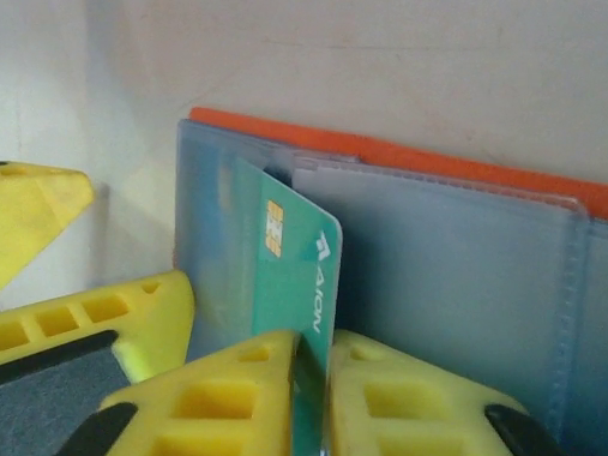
[INFO] the card holder located at x=463, y=167 lateral side: right
[INFO] gripper advance to level with the card holder located at x=463, y=167 (m): 0.006
